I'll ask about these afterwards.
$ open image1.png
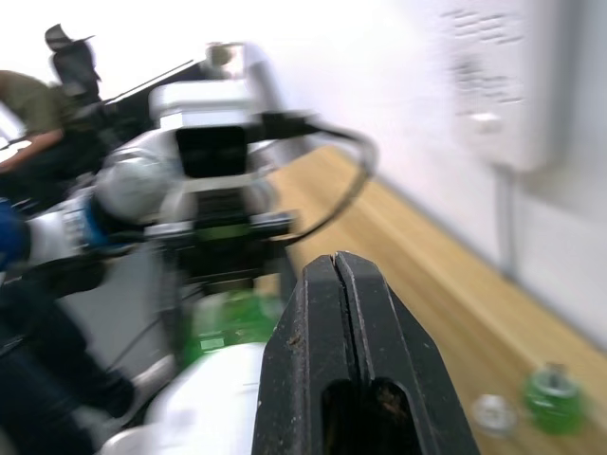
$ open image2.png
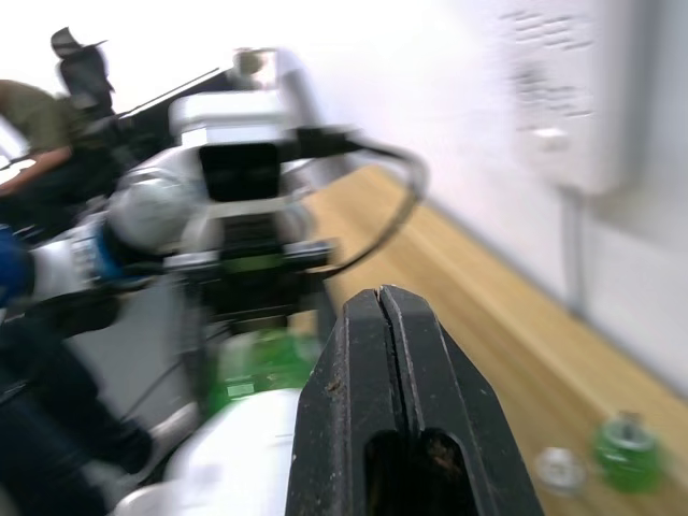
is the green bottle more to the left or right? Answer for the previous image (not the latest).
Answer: Right
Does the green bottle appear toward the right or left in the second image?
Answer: Right
